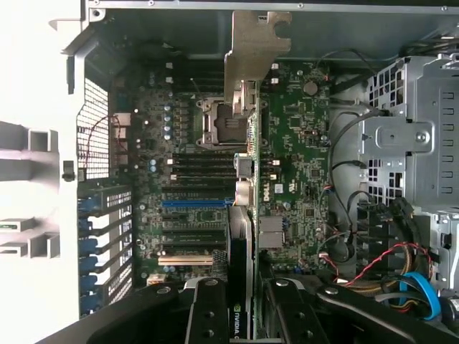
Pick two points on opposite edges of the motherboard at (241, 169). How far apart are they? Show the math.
Physical size ≈ 29.5 cm
Edges: (120, 175), (325, 165)
Size in the image = √((325 - 120)² + (175 - 165)²) = 205 px
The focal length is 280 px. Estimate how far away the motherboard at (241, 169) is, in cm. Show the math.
Depth = focal length · physical size / size in the image = 280 · 29.5 / 205 = 40.3 cm
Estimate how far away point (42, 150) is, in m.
0.383
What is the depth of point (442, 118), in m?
0.333
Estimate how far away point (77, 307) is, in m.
0.261
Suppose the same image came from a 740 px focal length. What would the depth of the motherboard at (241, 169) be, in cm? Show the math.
Depth = focal length · physical size / size in the image = 740 · 29.5 / 205 = 106.5 cm
